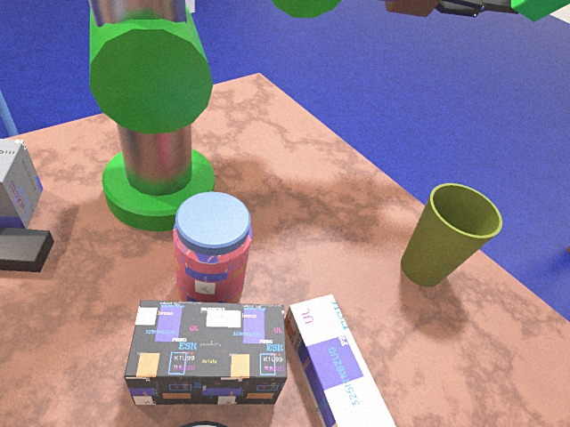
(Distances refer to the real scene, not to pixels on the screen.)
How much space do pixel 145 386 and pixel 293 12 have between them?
1.204 ft

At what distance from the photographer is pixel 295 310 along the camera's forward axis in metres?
0.378

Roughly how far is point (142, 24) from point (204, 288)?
22.5cm

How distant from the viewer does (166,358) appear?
0.983ft

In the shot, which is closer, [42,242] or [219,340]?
[219,340]

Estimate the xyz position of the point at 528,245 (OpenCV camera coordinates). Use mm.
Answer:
(1019, 132, 1644)

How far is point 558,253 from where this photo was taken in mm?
1638

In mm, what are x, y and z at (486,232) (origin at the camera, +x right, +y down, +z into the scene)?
(214, 20, 418)

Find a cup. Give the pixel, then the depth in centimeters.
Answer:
(443, 240), 40.1 centimeters

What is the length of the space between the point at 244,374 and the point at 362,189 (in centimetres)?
34.1

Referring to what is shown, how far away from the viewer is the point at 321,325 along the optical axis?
372 mm

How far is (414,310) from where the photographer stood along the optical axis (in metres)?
0.446

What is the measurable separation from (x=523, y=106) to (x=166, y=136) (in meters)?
2.708

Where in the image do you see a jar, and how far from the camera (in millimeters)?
(211, 247), 320 millimeters

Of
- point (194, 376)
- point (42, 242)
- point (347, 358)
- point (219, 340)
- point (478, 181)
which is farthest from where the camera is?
point (478, 181)

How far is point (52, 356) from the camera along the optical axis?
351 mm

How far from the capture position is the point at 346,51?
8.502 feet

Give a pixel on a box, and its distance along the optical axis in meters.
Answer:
[207,353], 0.307 meters

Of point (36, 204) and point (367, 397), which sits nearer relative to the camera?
point (367, 397)

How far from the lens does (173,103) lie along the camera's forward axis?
13.76 inches
